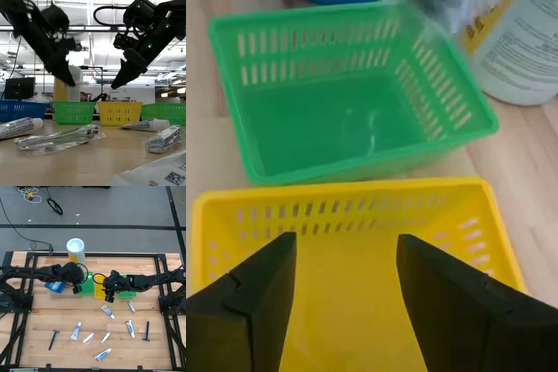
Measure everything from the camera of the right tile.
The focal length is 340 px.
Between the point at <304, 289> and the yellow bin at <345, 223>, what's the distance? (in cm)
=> ~4.5 centimetres
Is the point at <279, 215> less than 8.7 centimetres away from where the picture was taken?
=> No
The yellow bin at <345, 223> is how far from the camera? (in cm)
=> ~19.6 centimetres
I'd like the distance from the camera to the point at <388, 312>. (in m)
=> ~0.201 metres
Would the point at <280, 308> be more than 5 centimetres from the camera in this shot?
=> Yes
